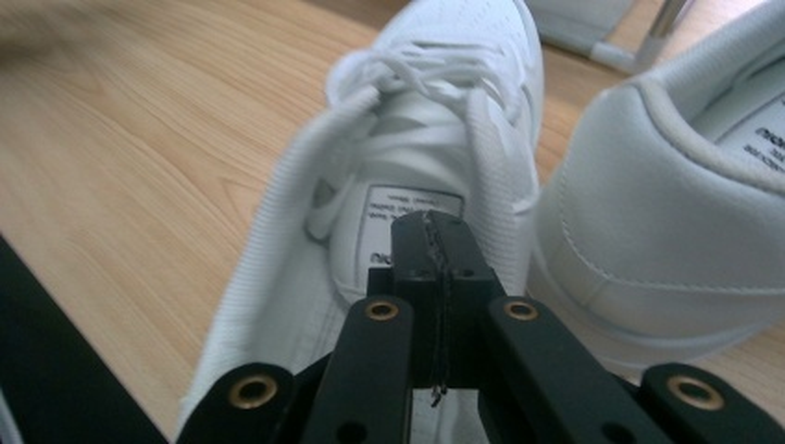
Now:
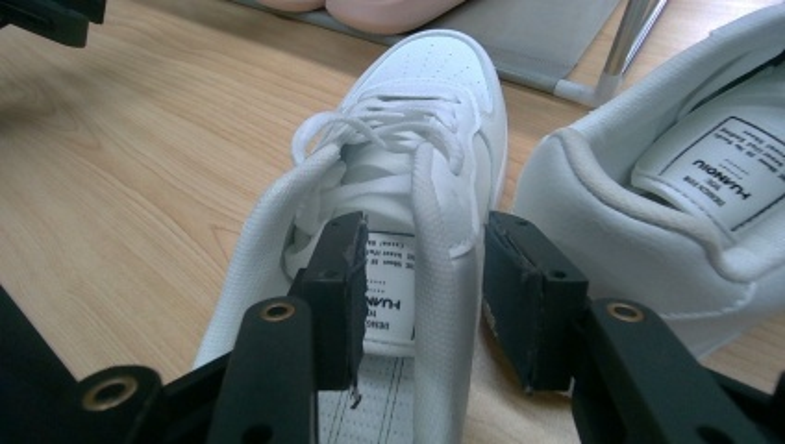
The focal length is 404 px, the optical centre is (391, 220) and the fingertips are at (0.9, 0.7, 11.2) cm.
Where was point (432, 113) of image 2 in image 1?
[476, 61]
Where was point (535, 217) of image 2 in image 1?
[596, 176]
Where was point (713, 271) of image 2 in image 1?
out of view
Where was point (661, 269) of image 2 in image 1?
[749, 236]
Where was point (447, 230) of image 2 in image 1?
[511, 181]
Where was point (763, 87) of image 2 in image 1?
out of view
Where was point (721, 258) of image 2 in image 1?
out of view
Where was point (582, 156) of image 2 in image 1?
[665, 107]
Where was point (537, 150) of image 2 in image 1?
[601, 104]
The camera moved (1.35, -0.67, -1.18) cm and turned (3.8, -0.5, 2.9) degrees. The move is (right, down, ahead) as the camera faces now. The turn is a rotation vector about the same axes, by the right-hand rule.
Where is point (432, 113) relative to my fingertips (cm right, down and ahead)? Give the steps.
Match in image 1: (476, 61)
Lens distortion: small
Corrected for the turn = (476, 61) rotated by (-3.8, 0.5, -2.9) degrees = (470, 87)
Shift in x = 470 - 432 = 38 px
Pixels from centre = 470 - 391 = 79 px
Depth = (focal length * move right - pixels from centre * move ahead) / shift = (404 * 1.35 - 79 * (-1.18)) / 38 = (545.4 - (-93.22)) / 38 = 638.62 / 38 = 16.8 cm
Right of the camera = (x - centre x) * depth / focal length = (432 - 391) * 16.8 / 404 = 1.7 cm
Down from the camera = (y - centre y) * depth / focal length = (113 - 220) * 16.8 / 404 = -4.4 cm
From the fingertips = (right, down, depth) - fingertips = (1.7, -4.4, 16.8) - (0.9, 0.7, 11.2) = (0.8, -5.1, 5.6) cm
Between the fingers? no
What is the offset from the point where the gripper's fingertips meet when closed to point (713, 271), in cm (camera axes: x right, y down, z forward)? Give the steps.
Match in image 1: out of view, so can't triangulate
Estimated depth ~ 10.0 cm
Right of the camera = (x - centre x) * depth / focal length = (713 - 391) * 10.0 / 404 = 8.0 cm
Down from the camera = (y - centre y) * depth / focal length = (271 - 220) * 10.0 / 404 = 1.3 cm
From the fingertips = (right, down, depth) - fingertips = (8.0, 1.3, 10.0) - (0.9, 0.7, 11.2) = (7.1, 0.6, -1.2) cm
Between the fingers? no
